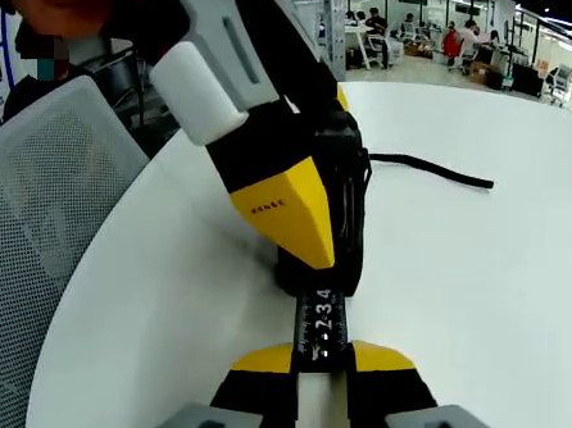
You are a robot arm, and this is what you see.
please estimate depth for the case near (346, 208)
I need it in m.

0.126 m

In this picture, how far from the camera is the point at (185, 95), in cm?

7.0 cm

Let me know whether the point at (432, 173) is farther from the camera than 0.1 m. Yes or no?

Yes

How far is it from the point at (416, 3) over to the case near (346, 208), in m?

6.357 m

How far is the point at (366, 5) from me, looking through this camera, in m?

4.220 m

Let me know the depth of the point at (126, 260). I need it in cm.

19.1 cm

